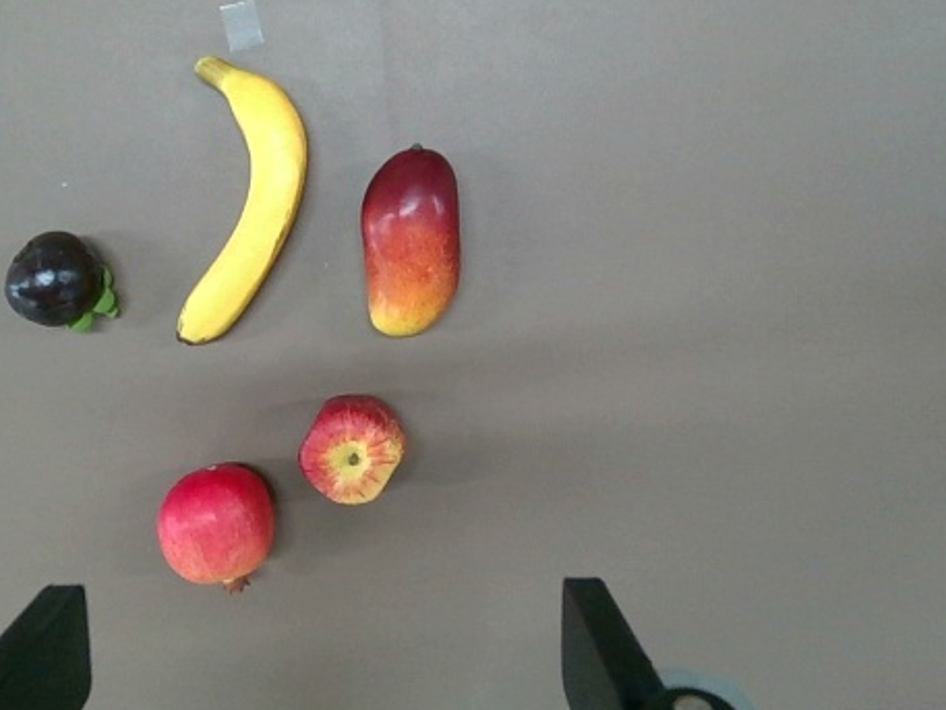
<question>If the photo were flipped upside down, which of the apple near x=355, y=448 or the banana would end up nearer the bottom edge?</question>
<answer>the banana</answer>
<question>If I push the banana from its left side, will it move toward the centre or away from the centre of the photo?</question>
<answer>toward the centre</answer>
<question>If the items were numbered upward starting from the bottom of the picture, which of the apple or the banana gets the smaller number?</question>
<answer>the apple</answer>
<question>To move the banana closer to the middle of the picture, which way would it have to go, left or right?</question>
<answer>right</answer>
